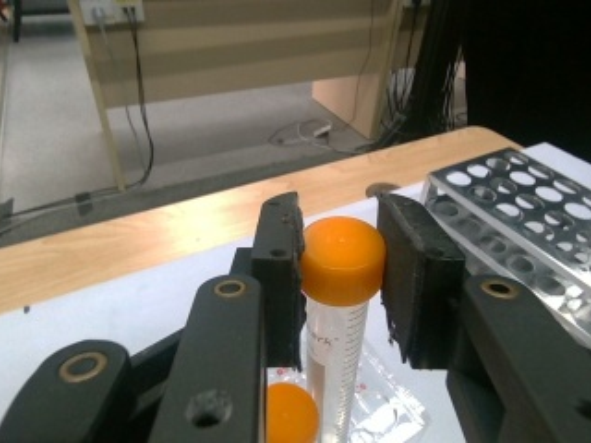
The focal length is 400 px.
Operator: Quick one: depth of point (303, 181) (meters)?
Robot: 0.463
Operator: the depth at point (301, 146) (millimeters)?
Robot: 1904
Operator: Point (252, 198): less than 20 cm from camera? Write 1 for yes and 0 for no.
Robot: 0
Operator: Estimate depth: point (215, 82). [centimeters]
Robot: 144.4
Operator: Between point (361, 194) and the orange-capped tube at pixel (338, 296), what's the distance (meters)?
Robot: 0.362
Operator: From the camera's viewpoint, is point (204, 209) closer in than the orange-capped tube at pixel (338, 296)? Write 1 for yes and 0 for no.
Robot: 0
